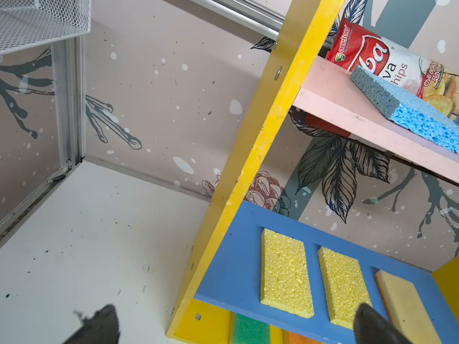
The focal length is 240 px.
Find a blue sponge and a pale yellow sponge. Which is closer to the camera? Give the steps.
Blue sponge: at (403, 108), depth ≈ 17.6 cm
Pale yellow sponge: at (284, 285), depth ≈ 34.9 cm
Compare the depths: 17.6 < 34.9
Closer: blue sponge
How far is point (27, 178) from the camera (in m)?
0.51
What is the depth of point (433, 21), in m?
0.45
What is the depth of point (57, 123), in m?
0.55
